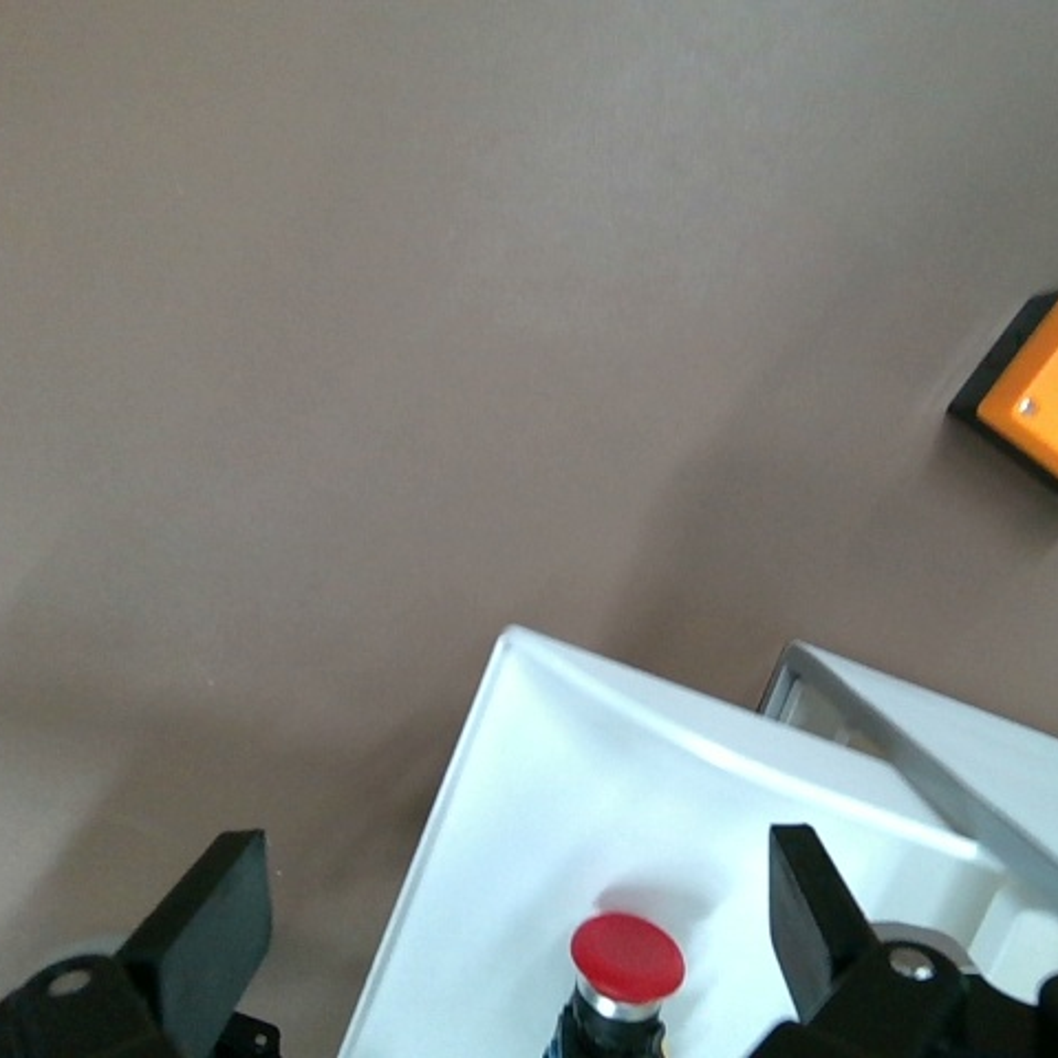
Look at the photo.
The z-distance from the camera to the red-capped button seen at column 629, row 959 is 0.28 metres.
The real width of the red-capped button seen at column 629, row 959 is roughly 0.04 metres.
